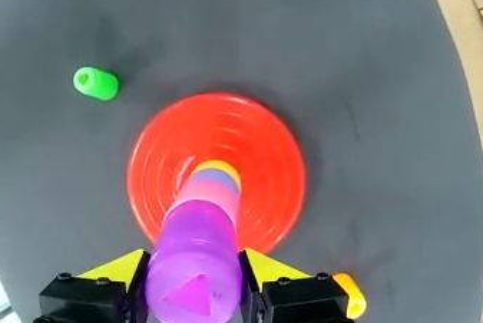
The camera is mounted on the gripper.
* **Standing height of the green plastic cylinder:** 2.0 inches
